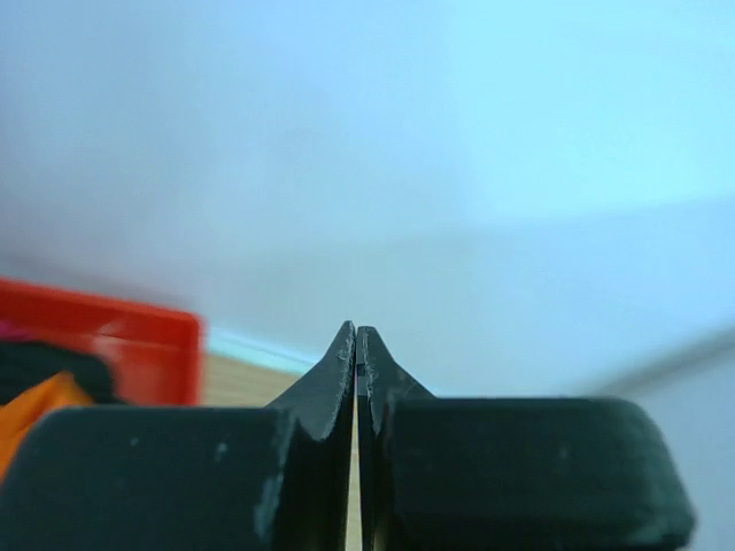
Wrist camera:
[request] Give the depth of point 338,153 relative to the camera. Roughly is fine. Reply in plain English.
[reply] The distance between the lens and point 338,153 is 46 centimeters.
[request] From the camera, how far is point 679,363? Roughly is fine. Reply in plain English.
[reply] Measured from the camera, point 679,363 is 83 centimeters away.
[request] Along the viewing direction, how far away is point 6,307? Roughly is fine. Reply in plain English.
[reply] In camera coordinates, point 6,307 has a depth of 51 centimeters.
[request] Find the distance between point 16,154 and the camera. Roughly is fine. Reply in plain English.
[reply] Point 16,154 is at a depth of 44 centimeters.
